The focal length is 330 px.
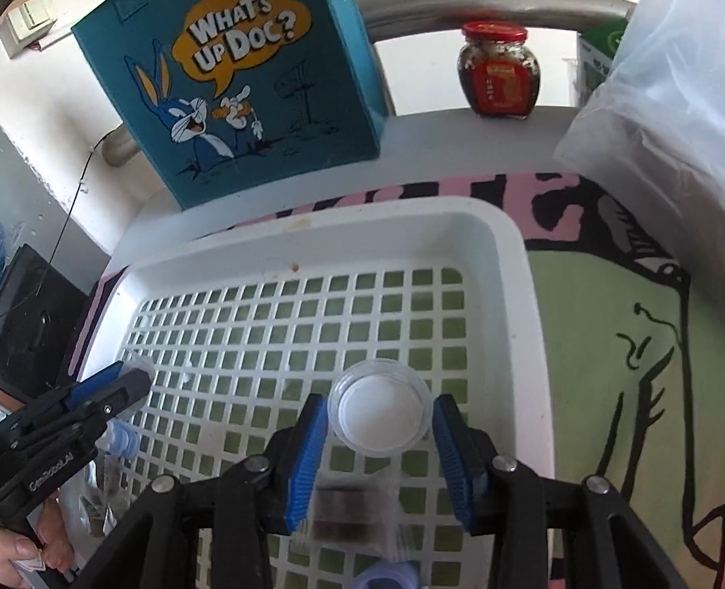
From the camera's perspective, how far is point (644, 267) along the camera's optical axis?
0.451ft

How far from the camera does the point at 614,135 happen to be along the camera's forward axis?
14.1 centimetres

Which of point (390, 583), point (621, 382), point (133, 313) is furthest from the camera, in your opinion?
point (133, 313)

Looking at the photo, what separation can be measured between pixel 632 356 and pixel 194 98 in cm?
39.8

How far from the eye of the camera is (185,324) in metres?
0.20

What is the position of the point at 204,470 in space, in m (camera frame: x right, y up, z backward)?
(-0.086, -0.091, -0.139)

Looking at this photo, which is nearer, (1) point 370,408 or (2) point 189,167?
(1) point 370,408

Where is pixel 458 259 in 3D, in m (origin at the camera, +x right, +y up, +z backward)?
(0.049, 0.019, -0.162)

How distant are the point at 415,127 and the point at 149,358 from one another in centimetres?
31.6

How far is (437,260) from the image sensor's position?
168 mm

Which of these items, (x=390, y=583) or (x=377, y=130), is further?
(x=377, y=130)

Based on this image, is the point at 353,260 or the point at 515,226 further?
the point at 353,260

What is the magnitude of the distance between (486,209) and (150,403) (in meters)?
0.24

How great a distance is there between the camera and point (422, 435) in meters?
0.12

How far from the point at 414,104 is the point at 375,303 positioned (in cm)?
30.3

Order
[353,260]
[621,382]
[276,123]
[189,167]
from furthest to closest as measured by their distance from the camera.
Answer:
[189,167] > [276,123] > [353,260] > [621,382]

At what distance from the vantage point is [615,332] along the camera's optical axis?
0.13 meters

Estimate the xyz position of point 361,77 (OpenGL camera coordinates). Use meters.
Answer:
(-0.004, 0.183, -0.228)

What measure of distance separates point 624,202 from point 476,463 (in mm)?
200

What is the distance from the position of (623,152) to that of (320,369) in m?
0.22

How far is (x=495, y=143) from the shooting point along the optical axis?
0.25 metres

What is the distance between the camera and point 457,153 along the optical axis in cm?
24.9

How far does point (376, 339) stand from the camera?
0.15m
